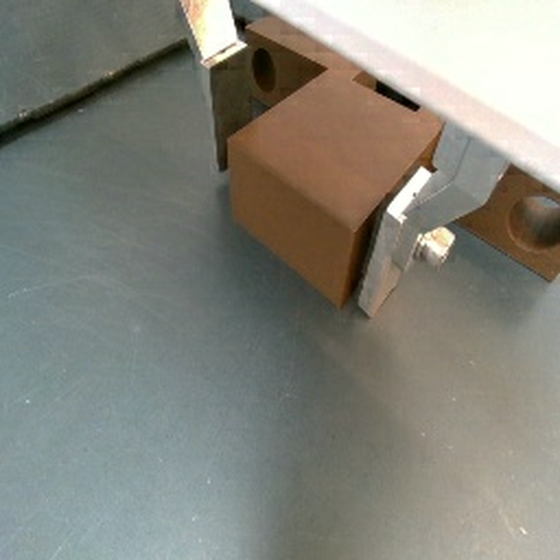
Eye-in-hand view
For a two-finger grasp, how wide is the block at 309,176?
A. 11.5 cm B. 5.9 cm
B
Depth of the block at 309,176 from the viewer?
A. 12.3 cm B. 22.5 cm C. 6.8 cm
A
